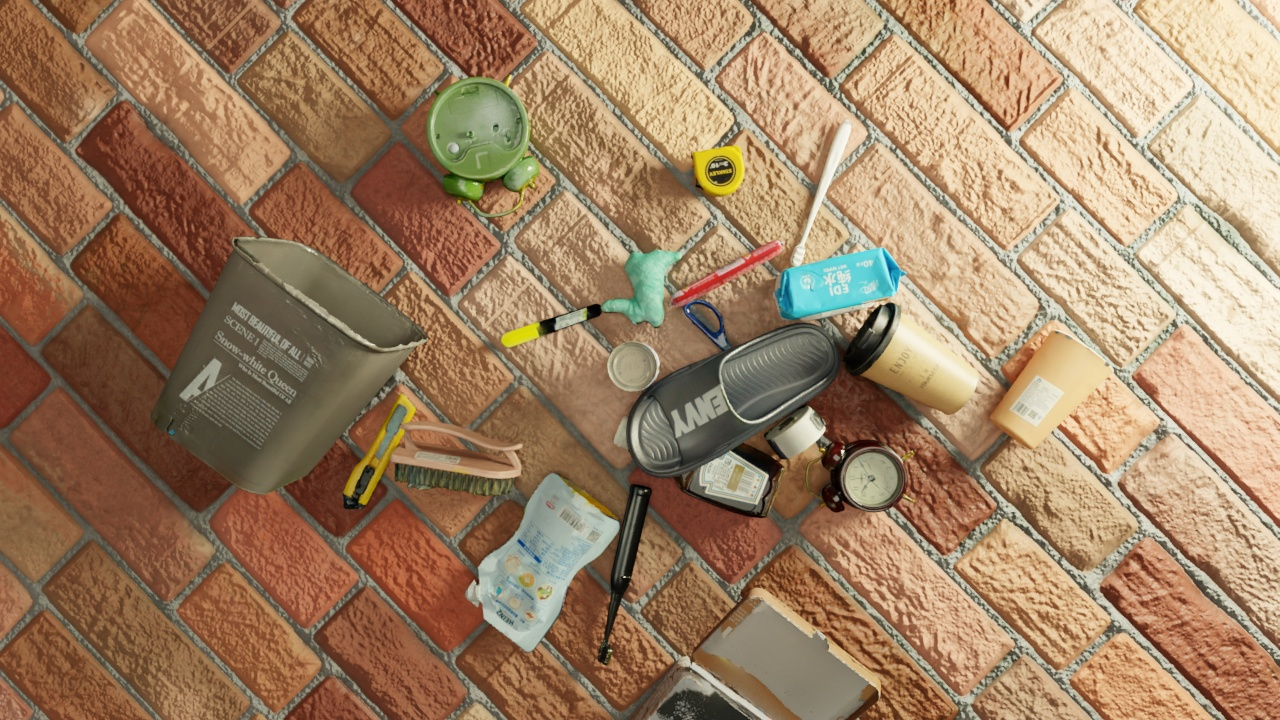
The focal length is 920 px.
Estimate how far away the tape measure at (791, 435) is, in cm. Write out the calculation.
Edges: (774, 451), (821, 417)
Real size parallel to the image plane: about 6.6 cm
Size in pixels = sqrt((821 - 774)^2 + (451 - 417)^2) = 58 px
Depth = focal length * real size / size in pixels = 920 * 6.6 / 58 = 104.7 cm
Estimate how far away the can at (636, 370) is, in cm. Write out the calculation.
Edges: (606, 366), (660, 366)
Real size parallel to the image plane: about 5.9 cm
Size in pixels = 660 - 606 = 54 px
Depth = focal length * real size / size in pixels = 920 * 5.9 / 54 = 100.5 cm
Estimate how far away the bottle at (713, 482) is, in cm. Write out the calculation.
Edges: (614, 437), (776, 491)
Real size parallel to the image plane: about 19.6 cm
Size in pixels = sqrt((776 - 614)^2 + (491 - 437)^2) = 171 px
Depth = focal length * real size / size in pixels = 920 * 19.6 / 171 = 105.5 cm
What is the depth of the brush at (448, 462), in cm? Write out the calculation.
Edges: (391, 455), (521, 468)
Real size parallel to the image plane: about 15.1 cm
Size in pixels = sqrt((521 - 391)^2 + (468 - 455)^2) = 131 px
Depth = focal length * real size / size in pixels = 920 * 15.1 / 131 = 106.0 cm
